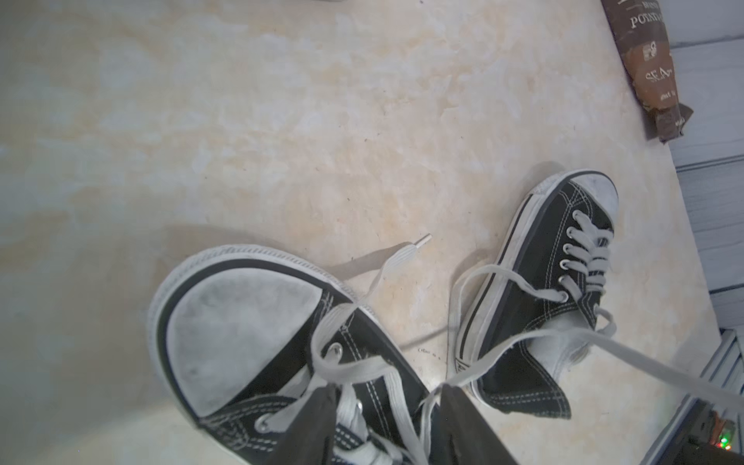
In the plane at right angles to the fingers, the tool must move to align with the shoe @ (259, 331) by 2 inches left and 0 inches up.
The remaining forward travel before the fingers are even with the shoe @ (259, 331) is 1 inch.
